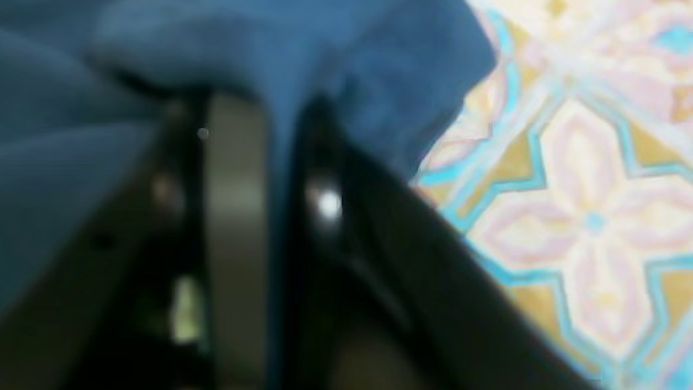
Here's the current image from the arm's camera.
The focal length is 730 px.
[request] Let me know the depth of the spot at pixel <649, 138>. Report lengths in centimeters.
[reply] About 27.8 cm
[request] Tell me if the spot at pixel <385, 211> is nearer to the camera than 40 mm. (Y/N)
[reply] N
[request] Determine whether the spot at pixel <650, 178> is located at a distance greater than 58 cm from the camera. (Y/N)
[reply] N
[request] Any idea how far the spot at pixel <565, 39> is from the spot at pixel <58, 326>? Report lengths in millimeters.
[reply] About 252 mm
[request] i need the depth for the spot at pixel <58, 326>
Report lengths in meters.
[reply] About 0.069 m
